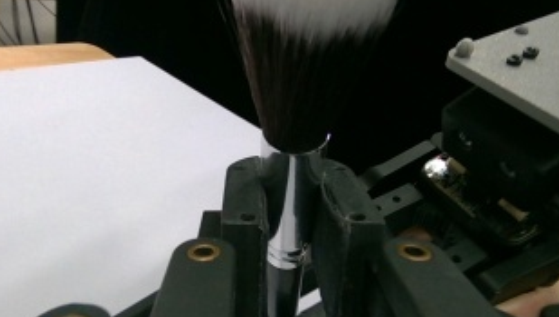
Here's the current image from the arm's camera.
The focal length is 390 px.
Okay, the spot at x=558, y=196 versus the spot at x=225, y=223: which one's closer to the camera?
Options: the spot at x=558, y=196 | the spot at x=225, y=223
the spot at x=225, y=223
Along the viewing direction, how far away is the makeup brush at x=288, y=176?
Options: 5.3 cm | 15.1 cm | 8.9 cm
8.9 cm
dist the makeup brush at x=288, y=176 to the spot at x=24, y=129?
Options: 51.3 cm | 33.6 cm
33.6 cm
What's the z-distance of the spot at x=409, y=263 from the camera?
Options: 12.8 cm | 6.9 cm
6.9 cm
